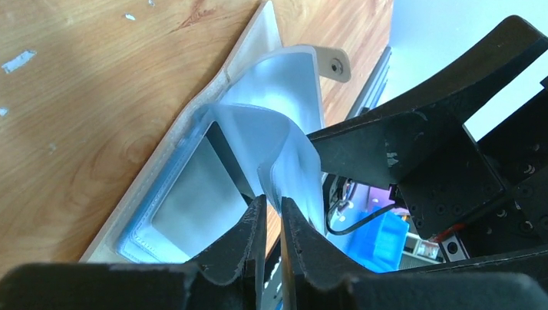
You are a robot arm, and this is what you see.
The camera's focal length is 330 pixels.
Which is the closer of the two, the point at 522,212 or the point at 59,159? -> When the point at 522,212 and the point at 59,159 are compared by distance to the camera, the closer is the point at 59,159.
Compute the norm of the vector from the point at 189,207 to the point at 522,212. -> The distance separating the point at 189,207 and the point at 522,212 is roughly 14.8 cm.
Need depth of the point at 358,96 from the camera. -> From the viewpoint of this photo, the point at 358,96 is 50.6 cm away.
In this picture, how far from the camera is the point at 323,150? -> The distance between the camera and the point at 323,150 comes out to 16.1 cm.
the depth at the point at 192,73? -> The point at 192,73 is at a depth of 14.4 cm.
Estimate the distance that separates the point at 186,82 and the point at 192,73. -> The point at 192,73 lies at a distance from the point at 186,82 of about 0.5 cm.
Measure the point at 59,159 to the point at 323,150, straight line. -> In the real scene, the point at 59,159 and the point at 323,150 are separated by 10.8 cm, point to point.
